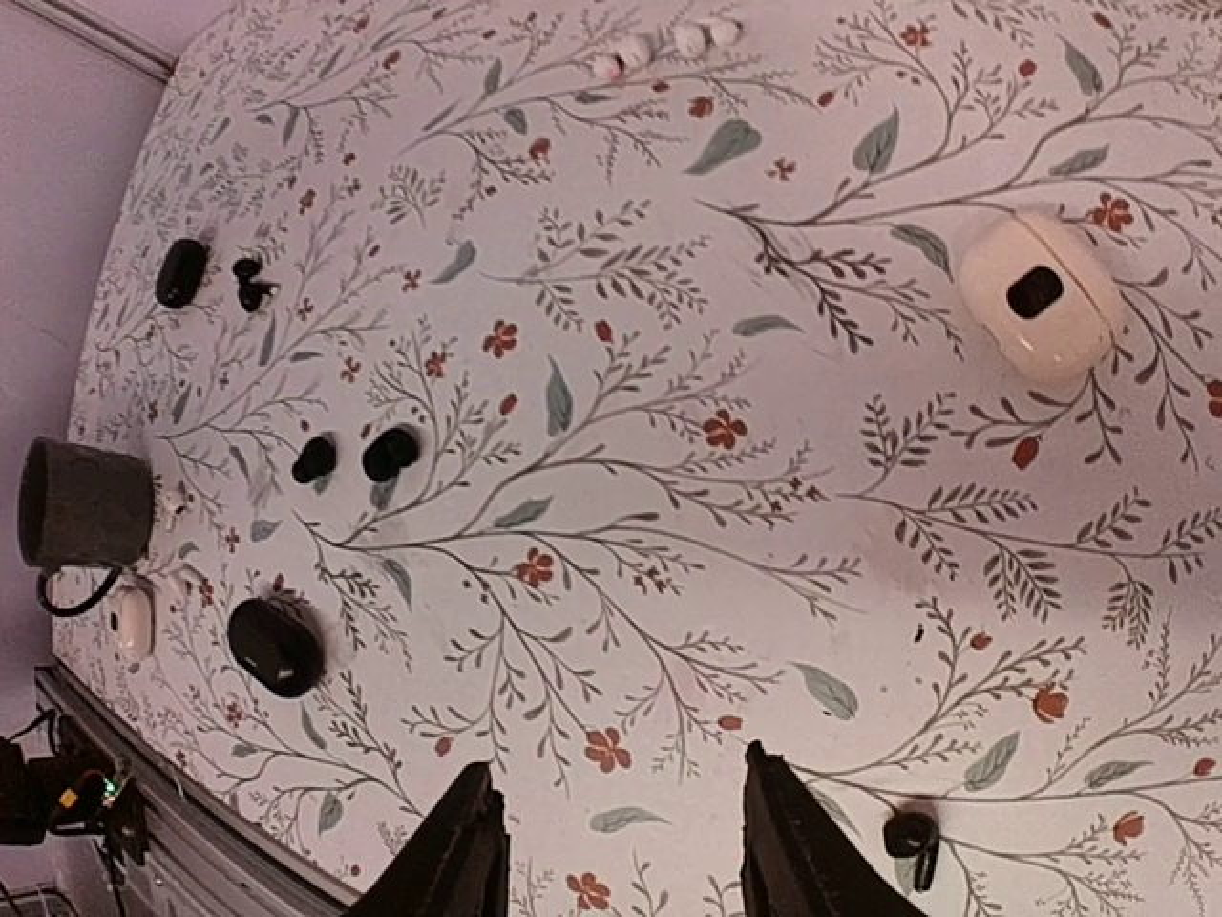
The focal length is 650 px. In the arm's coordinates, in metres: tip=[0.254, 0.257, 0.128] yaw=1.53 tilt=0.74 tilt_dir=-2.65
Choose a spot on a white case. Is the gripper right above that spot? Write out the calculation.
White case: at (1037, 291)
Spot straight below the gripper: (777, 672)
Error right in the picture ~ 0.093 m
Error up in the picture ~ 0.108 m
Picture right, in the arm's axes = (cos(yaw), sin(yaw)) = (cos(1.53), sin(1.53)) = (0.041, 0.999)
Picture up, in the arm's axes = (-sin(yaw), cos(yaw)) = (-0.999, 0.041)
Move = error right * picture right + error up * picture up = 0.093 * (0.041, 0.999) + 0.108 * (-0.999, 0.041) = (-0.104, 0.097) m
Goal = tip + move = (0.254, 0.257) + (-0.104, 0.097) = (0.150, 0.354) m
Distance to move = sqrt((-0.104)**2 + 0.097**2) = 0.142 m
Lined up (within 0.02 m)? 0.142 >= 0.02, so no
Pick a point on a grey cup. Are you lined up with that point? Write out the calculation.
Grey cup: at (86, 501)
Spot straight below the gripper: (777, 672)
Error right in the picture ~ -0.415 m
Error up in the picture ~ 0.071 m
Picture right, in the arm's axes = (cos(yaw), sin(yaw)) = (cos(1.53), sin(1.53)) = (0.041, 0.999)
Picture up, in the arm's axes = (-sin(yaw), cos(yaw)) = (-0.999, 0.041)
Move = error right * picture right + error up * picture up = -0.415 * (0.041, 0.999) + 0.071 * (-0.999, 0.041) = (-0.088, -0.412) m
Goal = tip + move = (0.254, 0.257) + (-0.088, -0.412) = (0.166, -0.155) m
Distance to move = sqrt((-0.088)**2 + (-0.412)**2) = 0.421 m
Lined up (within 0.02 m)? 0.421 >= 0.02, so no
